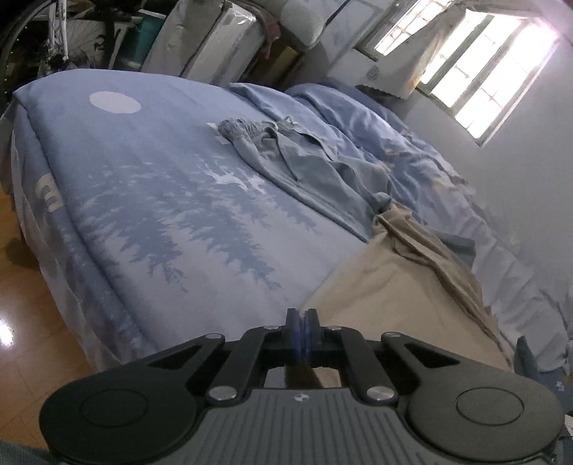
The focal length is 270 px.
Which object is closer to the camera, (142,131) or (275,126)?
(142,131)

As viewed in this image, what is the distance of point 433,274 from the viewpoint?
1.605 feet

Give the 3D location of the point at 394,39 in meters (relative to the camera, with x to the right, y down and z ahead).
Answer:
(0.572, -1.292, 1.179)

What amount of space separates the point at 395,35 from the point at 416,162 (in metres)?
1.024

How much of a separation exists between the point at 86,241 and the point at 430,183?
1.017 meters

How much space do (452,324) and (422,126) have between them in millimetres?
1212

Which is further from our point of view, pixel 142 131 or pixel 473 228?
pixel 473 228

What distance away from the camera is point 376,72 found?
1.113m

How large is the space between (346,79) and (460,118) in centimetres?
70.3

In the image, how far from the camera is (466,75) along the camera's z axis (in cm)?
110.2

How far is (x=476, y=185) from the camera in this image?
47.52 inches

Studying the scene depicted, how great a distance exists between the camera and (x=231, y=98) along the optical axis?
2.034 feet

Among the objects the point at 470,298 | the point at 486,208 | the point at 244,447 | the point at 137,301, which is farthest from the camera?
the point at 486,208

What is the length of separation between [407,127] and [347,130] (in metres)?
0.472

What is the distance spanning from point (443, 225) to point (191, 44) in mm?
1160

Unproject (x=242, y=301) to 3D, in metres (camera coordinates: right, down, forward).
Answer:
(-0.045, 0.040, 0.204)

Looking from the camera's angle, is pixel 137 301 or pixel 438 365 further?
pixel 137 301

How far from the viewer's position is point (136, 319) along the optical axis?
0.161 metres

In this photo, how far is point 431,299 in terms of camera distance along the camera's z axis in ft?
1.369

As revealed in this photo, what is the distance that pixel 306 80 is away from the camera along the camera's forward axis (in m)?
1.333

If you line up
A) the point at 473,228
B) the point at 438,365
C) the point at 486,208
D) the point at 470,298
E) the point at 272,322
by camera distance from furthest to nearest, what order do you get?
the point at 486,208
the point at 473,228
the point at 470,298
the point at 272,322
the point at 438,365

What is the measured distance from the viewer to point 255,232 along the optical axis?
27.8 centimetres

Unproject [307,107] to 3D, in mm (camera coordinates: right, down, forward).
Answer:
(29, -555, 935)
